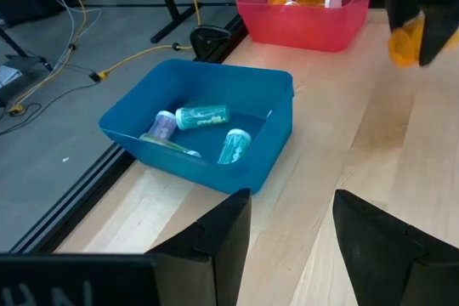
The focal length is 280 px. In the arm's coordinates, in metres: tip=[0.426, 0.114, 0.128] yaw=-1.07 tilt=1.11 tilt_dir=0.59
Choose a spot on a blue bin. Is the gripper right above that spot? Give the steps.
Blue bin: at (184, 83)
Spot straight below the gripper: (313, 301)
Offset right in the image: about -0.139 m
Offset up in the image: about 0.258 m
Image right, in the arm's axes = (cos(yaw), sin(yaw)) = (cos(-1.07), sin(-1.07)) = (0.480, -0.877)
Image up, in the arm's axes = (-sin(yaw), cos(yaw)) = (0.877, 0.480)
Move = offset right * image right + offset up * image up = -0.139 * (0.480, -0.877) + 0.258 * (0.877, 0.480) = (0.160, 0.246) m
Target = tip + move = (0.426, 0.114) + (0.160, 0.246) = (0.586, 0.360) m
Length of the move = sqrt(0.160^2 + 0.246^2) = 0.293 m
Lined up (within 0.02 m)? 0.293 >= 0.02, so no
